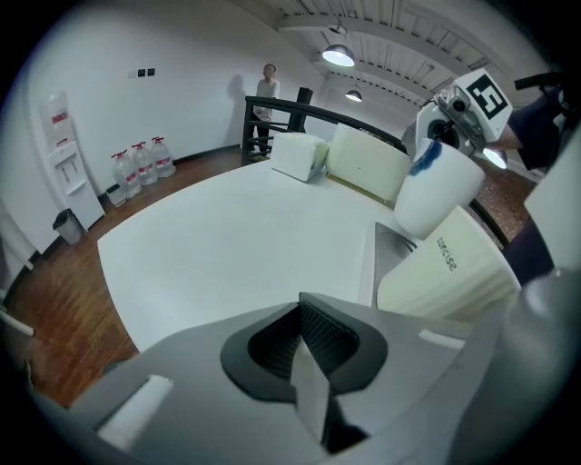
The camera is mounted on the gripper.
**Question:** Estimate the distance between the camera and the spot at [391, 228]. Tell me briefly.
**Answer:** Looks like 237 mm.

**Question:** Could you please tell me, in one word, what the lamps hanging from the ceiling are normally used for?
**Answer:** Lighting

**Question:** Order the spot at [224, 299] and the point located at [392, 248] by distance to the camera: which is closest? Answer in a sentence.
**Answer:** Pretty sure it's the spot at [224, 299].

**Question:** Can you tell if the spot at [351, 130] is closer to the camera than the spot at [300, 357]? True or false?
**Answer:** false

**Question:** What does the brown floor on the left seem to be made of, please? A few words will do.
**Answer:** Wood or wood-look planks

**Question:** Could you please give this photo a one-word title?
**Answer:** Workspace

